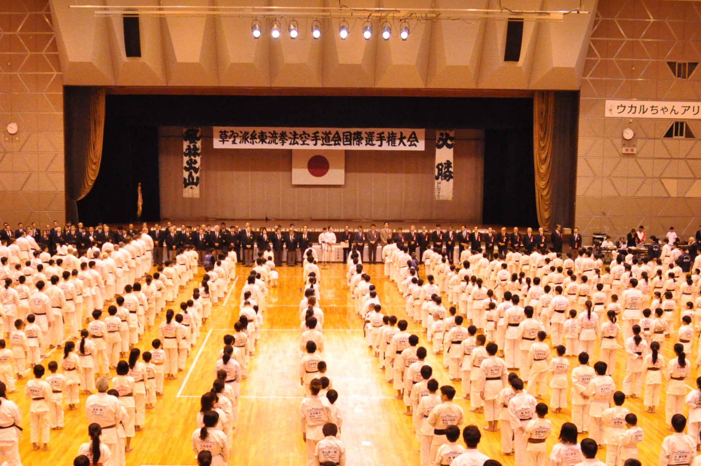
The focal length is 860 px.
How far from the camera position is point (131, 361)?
12.7 m

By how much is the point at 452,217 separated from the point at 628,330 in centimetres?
2241

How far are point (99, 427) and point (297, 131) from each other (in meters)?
29.4

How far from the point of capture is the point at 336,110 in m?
35.5

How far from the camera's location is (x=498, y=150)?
3918 cm

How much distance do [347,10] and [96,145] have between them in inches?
441

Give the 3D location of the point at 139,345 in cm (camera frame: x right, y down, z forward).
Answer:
(-463, 247, 1859)

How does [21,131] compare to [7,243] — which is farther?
[21,131]

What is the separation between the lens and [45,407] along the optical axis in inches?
478

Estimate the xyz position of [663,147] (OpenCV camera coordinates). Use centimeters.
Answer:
(1209, -327, 3422)

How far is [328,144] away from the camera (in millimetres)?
37885

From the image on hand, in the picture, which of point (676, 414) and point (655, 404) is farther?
point (655, 404)

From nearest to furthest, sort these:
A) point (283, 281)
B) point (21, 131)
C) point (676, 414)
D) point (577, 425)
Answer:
point (676, 414) → point (577, 425) → point (283, 281) → point (21, 131)

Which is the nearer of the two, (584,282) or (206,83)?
(584,282)

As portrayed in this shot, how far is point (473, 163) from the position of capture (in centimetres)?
4052

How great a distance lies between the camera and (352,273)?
2367cm

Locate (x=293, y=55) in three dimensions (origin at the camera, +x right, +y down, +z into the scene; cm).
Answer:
(-211, -649, 3176)

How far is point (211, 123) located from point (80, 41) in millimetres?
6613

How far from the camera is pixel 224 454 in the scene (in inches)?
396

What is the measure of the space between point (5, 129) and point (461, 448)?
27.9 metres

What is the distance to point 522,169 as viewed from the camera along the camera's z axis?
38.0m

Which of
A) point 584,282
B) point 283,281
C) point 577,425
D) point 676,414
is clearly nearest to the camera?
point 676,414

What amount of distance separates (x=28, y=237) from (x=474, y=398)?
17.2 meters
